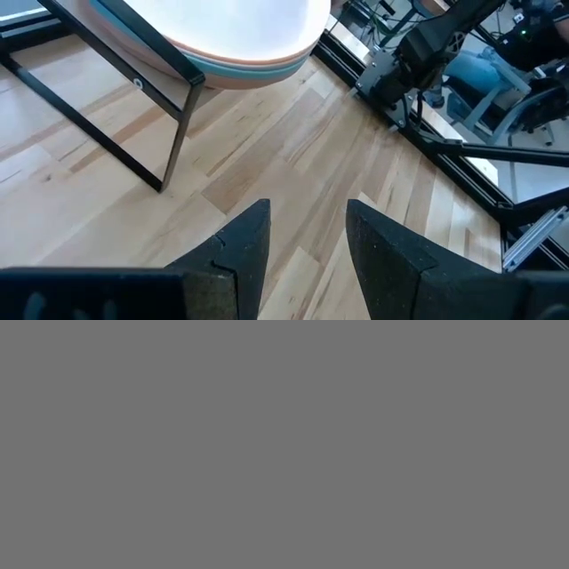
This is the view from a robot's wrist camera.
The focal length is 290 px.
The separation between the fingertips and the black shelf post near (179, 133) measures 13 cm.
